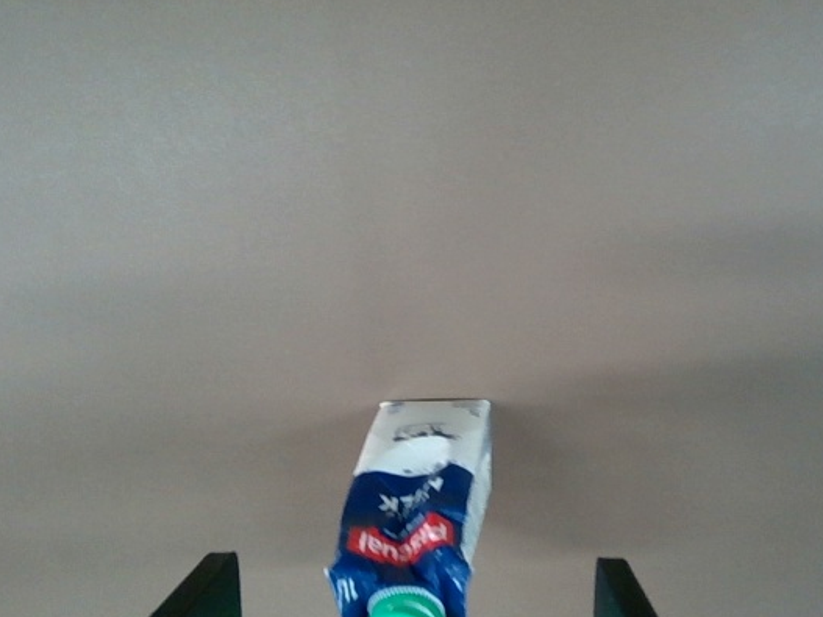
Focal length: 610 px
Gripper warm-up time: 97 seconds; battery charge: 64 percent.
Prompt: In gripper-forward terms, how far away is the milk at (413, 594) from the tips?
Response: 0.072 meters

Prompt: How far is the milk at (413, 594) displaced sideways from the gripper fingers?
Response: 0.008 meters left

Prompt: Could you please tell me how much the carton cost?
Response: I'm sorry, but I can't tell its price from the photo.

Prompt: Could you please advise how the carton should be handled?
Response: Gently, without squeezing it.

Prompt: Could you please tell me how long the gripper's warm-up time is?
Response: The gripper's warm-up time is 97 seconds.

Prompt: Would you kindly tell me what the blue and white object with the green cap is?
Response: A carton, probably of milk.

